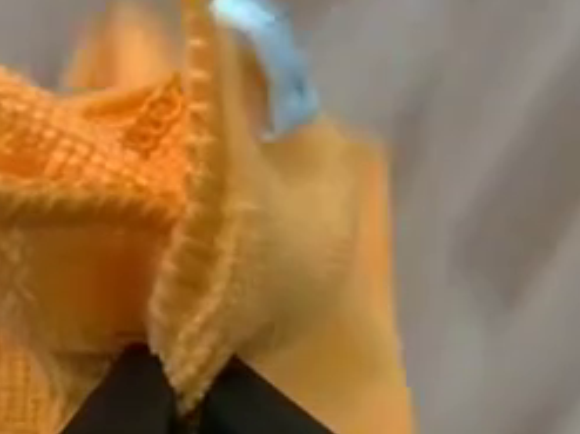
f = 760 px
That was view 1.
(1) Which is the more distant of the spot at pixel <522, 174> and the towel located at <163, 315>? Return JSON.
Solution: {"result": "spot at pixel <522, 174>"}
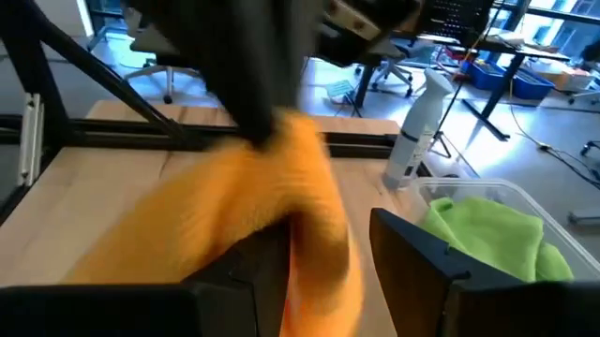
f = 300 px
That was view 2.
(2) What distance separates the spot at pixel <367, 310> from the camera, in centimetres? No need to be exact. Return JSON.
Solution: {"result_cm": 42}
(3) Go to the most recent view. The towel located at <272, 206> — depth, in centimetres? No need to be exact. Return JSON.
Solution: {"result_cm": 9}
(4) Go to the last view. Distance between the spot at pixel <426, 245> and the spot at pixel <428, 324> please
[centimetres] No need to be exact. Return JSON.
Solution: {"result_cm": 2}
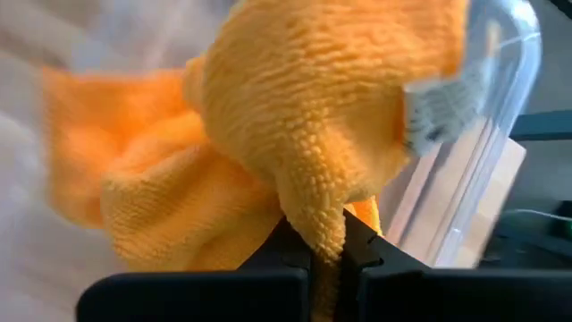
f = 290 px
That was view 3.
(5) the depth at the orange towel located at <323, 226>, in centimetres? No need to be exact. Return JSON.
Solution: {"result_cm": 7}
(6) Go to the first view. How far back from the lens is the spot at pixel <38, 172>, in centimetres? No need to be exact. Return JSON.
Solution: {"result_cm": 10}
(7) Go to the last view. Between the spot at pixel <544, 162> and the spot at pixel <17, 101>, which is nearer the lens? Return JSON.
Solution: {"result": "spot at pixel <17, 101>"}
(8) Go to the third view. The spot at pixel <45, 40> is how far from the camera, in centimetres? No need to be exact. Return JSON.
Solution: {"result_cm": 23}
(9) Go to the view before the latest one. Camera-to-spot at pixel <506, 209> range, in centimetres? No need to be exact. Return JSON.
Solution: {"result_cm": 40}
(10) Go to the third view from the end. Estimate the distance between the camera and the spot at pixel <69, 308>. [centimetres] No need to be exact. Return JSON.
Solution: {"result_cm": 10}
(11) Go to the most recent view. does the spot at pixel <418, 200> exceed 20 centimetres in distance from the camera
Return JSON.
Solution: {"result": true}
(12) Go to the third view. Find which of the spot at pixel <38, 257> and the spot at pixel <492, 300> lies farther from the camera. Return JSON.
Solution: {"result": "spot at pixel <38, 257>"}
